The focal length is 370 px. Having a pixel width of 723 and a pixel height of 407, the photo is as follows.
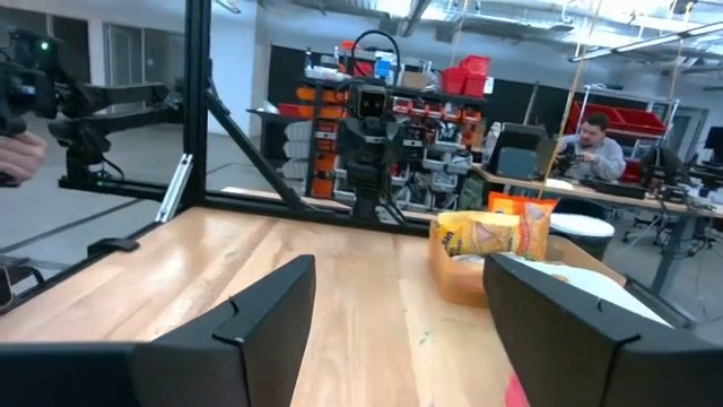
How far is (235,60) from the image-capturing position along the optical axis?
421.4cm

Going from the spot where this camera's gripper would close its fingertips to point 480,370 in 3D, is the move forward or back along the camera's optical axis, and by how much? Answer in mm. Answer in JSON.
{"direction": "forward", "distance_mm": 277}

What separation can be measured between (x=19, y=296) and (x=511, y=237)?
24.59 inches

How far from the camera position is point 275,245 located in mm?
627

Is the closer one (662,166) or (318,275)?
(318,275)

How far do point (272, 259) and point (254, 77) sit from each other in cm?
416.8

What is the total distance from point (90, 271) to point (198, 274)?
130mm

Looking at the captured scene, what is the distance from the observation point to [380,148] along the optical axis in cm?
59.3

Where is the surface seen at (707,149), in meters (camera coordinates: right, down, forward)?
(3.802, -0.610, 4.006)

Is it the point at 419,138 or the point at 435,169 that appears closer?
the point at 419,138

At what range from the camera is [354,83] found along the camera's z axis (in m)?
0.633

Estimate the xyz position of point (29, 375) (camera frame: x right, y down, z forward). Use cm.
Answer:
(-3.3, 1.7, 3.6)

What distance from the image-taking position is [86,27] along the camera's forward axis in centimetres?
435.4

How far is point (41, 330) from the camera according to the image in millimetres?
354

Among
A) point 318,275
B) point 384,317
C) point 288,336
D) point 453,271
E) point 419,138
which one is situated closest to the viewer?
point 288,336

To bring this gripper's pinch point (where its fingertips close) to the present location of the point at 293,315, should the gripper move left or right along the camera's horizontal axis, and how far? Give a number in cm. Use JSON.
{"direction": "left", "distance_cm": 2.7}

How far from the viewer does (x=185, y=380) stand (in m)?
0.044

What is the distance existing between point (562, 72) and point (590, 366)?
5.043 m

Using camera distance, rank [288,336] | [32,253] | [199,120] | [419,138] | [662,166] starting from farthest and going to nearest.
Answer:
[662,166], [32,253], [199,120], [419,138], [288,336]

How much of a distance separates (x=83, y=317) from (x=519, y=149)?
2.261 m

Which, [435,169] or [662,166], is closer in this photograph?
[435,169]

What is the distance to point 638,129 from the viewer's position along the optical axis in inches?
146.22

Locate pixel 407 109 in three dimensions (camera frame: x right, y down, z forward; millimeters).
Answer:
(265, -581, 2218)

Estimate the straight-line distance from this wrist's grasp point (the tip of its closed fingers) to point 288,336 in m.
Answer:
0.040

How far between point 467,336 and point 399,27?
450.6 cm

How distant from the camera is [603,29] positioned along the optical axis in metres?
4.216

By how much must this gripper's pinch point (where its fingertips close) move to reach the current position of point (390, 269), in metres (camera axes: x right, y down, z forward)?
(0.033, 0.087, 0.489)
